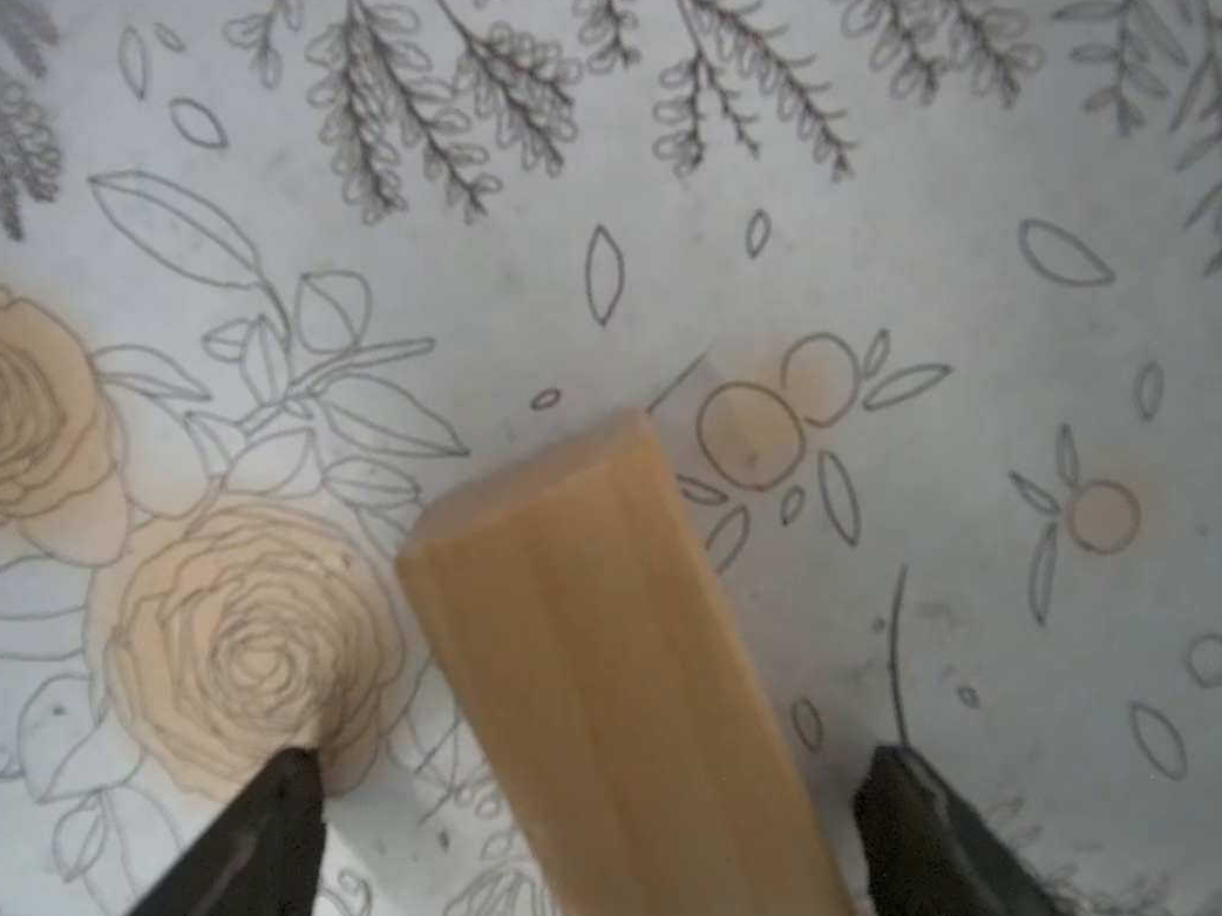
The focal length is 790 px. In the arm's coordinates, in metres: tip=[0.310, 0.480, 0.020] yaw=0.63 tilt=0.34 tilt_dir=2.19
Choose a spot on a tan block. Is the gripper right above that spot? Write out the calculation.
Tan block: at (612, 672)
Going straight down, the gripper lands at: (597, 791)
Offset right in the picture ≈ 0.002 m
Offset up in the picture ≈ 0.021 m
Picture right, in the arm's axes = (cos(yaw), sin(yaw)) = (cos(0.63), sin(0.63)) = (0.808, 0.589)
Picture up, in the arm's axes = (-sin(yaw), cos(yaw)) = (-0.589, 0.808)
Move = offset right × picture right + offset up × picture up = 0.002 × (0.808, 0.589) + 0.021 × (-0.589, 0.808) = (-0.011, 0.018) m
Target = tip + move = (0.310, 0.480) + (-0.011, 0.018) = (0.299, 0.498) m
Length of the move = √((-0.011)² + 0.018²) = 0.021 m
Lined up (within 0.02 m)? 0.021 ≥ 0.02, so no
